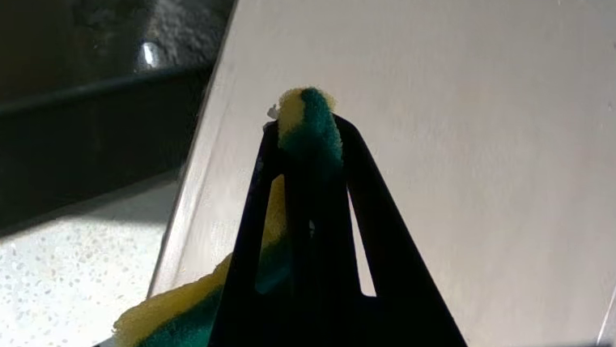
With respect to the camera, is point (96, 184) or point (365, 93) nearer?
point (365, 93)

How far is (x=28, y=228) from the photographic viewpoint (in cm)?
30.2

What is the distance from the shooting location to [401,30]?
0.257m

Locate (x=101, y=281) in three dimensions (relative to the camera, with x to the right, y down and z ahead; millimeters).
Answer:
(-138, 72, 342)

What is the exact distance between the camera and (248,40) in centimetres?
21.1

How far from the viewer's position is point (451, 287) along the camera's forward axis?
0.296 m

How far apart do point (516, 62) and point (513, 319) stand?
0.158 meters

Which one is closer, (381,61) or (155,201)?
(381,61)

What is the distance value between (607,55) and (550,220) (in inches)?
4.33

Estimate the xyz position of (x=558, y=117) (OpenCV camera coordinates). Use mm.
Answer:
(151, -34, 330)

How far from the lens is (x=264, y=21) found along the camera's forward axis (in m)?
0.215

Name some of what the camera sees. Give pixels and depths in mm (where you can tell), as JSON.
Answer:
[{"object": "board", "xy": [473, 123], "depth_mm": 293}, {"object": "sponge", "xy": [182, 335]}, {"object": "dark sink basin", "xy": [70, 19]}]

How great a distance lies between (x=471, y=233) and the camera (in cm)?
30.4

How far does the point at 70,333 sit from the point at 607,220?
0.372m

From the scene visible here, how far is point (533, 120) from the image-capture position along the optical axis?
31.8 cm

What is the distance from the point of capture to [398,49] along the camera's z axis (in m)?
0.257

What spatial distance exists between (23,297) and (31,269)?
18 millimetres
